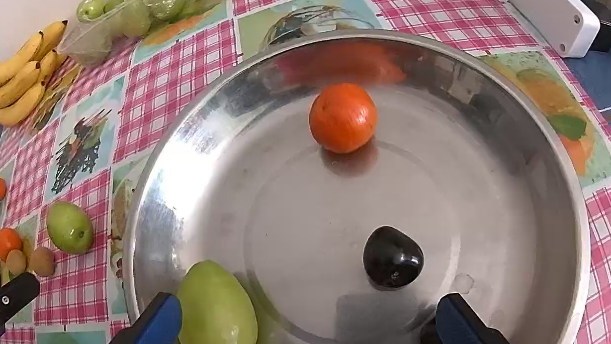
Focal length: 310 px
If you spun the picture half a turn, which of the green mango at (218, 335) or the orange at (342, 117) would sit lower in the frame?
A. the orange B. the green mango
A
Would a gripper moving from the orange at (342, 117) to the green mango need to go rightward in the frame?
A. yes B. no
B
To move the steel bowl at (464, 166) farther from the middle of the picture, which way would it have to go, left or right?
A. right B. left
A
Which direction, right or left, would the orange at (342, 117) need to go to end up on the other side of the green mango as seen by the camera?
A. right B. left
B
